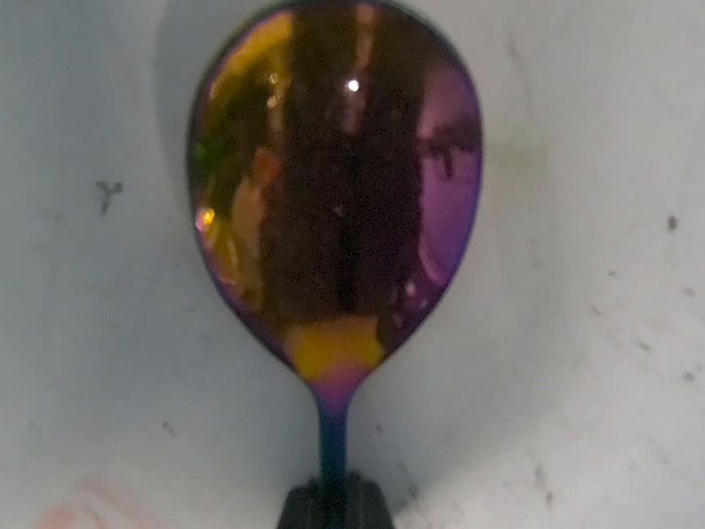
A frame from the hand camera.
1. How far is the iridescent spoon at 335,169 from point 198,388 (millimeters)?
44 millimeters
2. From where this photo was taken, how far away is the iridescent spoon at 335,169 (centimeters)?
7.6 centimeters
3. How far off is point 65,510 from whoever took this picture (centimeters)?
10.3 centimeters
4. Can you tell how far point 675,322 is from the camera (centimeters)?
9.1 centimeters
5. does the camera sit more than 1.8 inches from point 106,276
yes
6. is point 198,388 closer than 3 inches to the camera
no
